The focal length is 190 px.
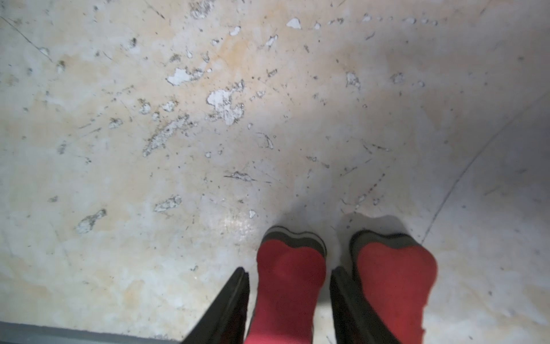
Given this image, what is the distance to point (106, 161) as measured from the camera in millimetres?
127

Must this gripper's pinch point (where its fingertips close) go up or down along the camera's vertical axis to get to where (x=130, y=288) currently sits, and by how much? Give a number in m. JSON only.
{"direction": "down", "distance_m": 0.027}

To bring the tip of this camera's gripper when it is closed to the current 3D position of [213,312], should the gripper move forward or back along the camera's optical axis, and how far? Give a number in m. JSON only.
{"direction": "back", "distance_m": 0.025}

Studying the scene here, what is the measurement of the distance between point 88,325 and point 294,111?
20.3cm

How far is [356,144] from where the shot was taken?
0.11m

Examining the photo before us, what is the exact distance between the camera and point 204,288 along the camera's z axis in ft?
0.41

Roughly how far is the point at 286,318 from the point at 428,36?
154 millimetres

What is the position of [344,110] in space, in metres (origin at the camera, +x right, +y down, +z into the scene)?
(0.034, -0.029, 0.107)

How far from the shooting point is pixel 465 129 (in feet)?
0.33

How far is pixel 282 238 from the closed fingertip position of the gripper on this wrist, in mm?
17

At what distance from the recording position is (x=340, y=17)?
0.10 meters

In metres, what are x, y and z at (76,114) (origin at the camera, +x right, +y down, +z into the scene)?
(-0.137, -0.033, 0.127)

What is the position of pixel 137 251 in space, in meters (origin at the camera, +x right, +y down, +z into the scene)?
(-0.098, 0.053, 0.129)

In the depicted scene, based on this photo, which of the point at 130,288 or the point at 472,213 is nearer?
the point at 472,213

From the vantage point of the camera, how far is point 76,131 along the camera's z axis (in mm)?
128

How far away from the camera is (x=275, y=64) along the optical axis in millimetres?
109

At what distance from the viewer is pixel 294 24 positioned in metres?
0.11

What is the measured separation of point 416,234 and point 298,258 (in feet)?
0.22

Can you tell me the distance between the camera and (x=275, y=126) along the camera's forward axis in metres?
0.11

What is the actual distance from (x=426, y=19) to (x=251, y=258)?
157 millimetres

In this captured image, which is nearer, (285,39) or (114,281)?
(285,39)

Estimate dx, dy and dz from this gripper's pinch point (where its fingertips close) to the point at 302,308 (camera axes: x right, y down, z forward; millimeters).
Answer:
(9, 16, 2)

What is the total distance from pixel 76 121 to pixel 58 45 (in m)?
0.05

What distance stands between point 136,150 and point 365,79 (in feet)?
0.47
